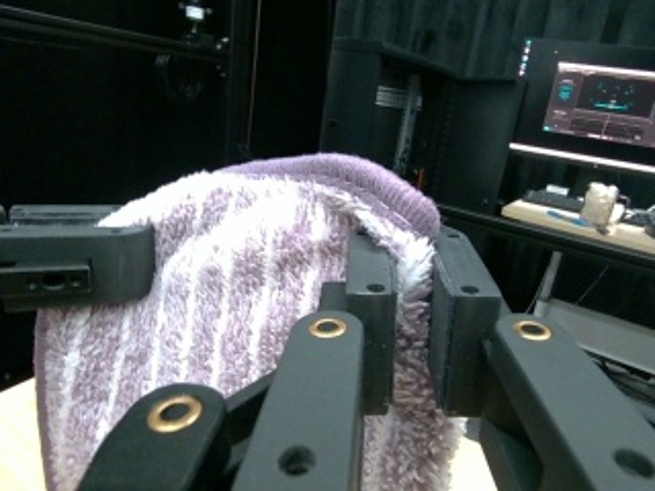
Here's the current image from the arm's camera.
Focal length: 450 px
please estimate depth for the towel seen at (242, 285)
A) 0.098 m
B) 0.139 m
B) 0.139 m
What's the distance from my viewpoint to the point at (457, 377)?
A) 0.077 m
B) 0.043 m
A) 0.077 m
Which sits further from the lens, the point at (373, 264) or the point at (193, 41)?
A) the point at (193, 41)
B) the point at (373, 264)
A) the point at (193, 41)
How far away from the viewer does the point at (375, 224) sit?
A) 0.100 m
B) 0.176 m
A) 0.100 m
